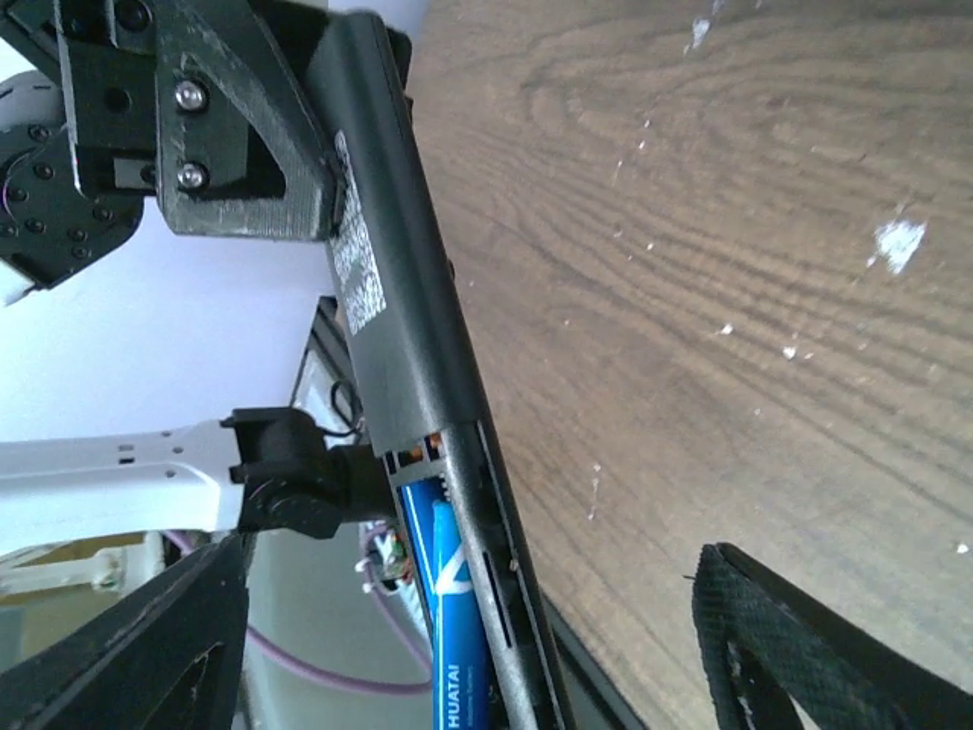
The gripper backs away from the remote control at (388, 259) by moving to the right.
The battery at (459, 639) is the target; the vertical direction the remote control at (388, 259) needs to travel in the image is down.
